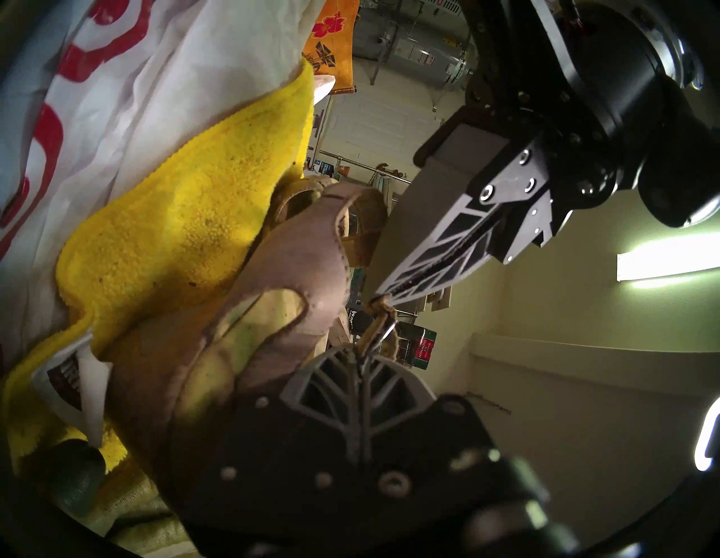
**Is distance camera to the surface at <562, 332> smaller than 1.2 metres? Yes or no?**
No.

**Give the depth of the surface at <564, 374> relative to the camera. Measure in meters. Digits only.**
1.71

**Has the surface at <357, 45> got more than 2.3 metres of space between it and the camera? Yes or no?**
Yes.

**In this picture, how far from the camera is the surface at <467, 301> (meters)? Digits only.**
2.78

